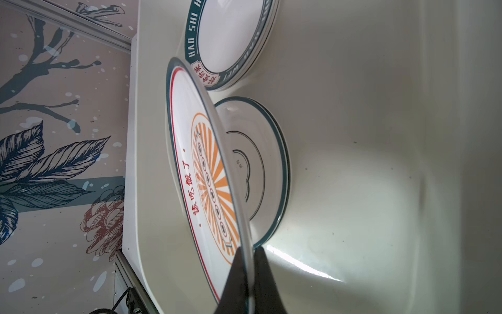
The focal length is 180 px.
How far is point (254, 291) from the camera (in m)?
0.07
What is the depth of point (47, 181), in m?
0.54
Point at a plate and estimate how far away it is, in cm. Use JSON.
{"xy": [255, 139], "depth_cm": 20.1}
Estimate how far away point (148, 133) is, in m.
0.28
